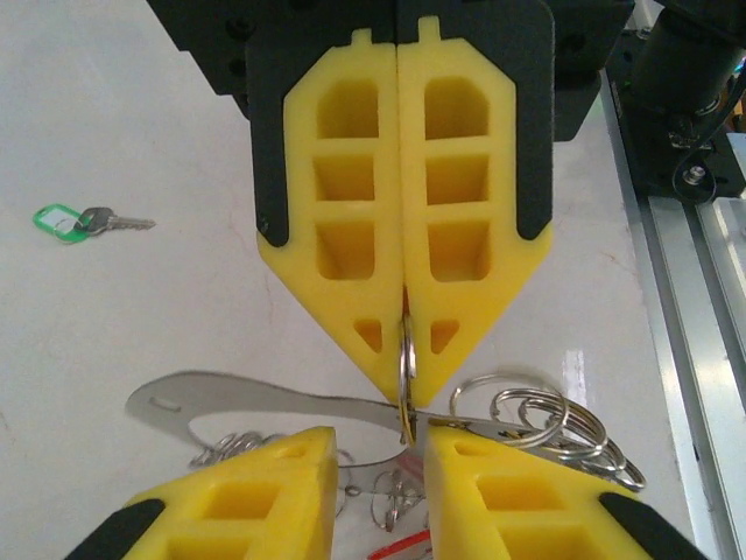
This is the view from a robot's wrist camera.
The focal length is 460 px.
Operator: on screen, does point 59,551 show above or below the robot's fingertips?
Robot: below
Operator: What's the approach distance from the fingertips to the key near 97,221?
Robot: about 23.0 cm
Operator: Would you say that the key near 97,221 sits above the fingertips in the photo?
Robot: yes
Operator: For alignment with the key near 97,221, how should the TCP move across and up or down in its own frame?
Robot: 19.4 cm to the left / 2.8 cm down
